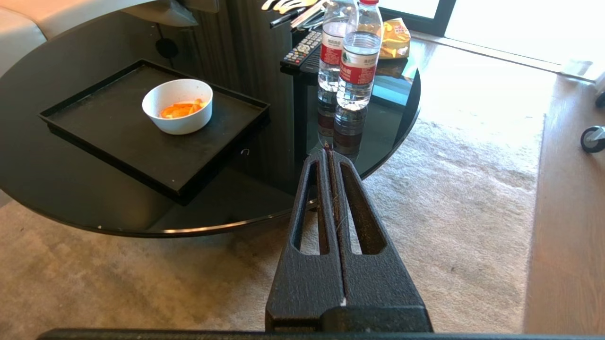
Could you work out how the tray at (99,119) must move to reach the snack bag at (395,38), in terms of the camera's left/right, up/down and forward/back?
Right by 597 mm; up by 214 mm; forward by 140 mm.
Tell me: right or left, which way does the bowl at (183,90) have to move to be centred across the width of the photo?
Right.
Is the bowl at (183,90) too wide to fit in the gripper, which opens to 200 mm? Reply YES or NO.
NO.
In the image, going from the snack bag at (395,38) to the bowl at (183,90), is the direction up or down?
Down.
